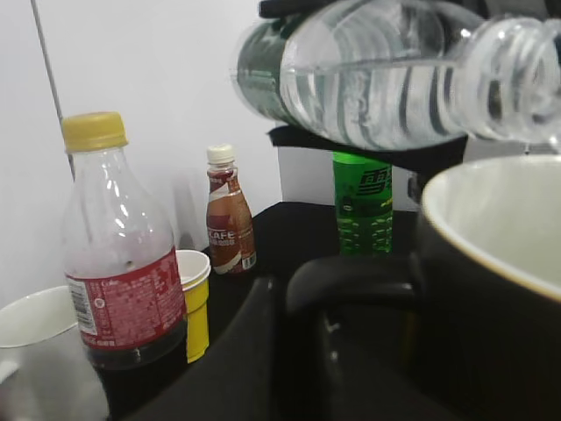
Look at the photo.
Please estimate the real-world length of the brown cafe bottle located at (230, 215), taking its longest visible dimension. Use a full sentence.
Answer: The object referred to as the brown cafe bottle located at (230, 215) is roughly 158 mm long.
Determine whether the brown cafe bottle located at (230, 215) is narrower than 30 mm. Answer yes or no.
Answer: No.
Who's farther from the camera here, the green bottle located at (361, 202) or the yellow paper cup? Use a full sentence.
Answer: Between the yellow paper cup and the green bottle located at (361, 202), the one that lies farther from the camera is the green bottle.
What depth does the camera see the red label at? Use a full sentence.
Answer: From the lens, the red label is about 236 mm away.
